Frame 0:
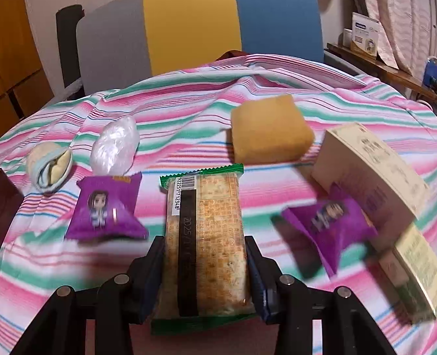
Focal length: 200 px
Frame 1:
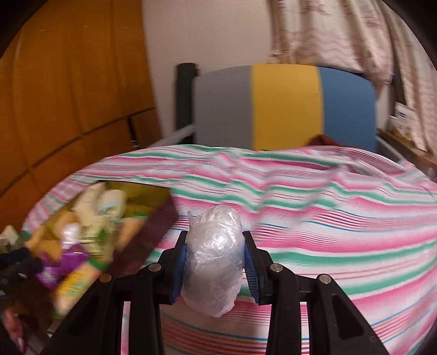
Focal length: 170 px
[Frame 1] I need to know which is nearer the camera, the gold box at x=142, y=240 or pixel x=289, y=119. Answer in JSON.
{"result": "gold box at x=142, y=240"}
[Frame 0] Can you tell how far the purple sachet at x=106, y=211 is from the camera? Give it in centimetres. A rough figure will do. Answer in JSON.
{"result_cm": 11}
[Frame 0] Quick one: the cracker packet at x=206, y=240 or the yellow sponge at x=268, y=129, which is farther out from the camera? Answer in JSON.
{"result": "yellow sponge"}
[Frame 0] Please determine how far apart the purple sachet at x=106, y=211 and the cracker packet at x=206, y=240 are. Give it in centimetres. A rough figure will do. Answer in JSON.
{"result_cm": 7}
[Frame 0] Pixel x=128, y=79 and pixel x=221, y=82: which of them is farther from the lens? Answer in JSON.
{"result": "pixel x=128, y=79"}
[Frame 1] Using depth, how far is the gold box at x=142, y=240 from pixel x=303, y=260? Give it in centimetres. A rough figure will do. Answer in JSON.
{"result_cm": 19}
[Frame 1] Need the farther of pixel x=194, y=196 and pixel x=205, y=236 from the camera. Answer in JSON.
{"result": "pixel x=194, y=196"}
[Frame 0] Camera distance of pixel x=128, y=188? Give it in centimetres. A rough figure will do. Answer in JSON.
{"result_cm": 13}
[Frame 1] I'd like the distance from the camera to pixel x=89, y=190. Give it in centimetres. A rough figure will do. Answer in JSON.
{"result_cm": 30}
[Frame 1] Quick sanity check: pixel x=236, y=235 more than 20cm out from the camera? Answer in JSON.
{"result": false}
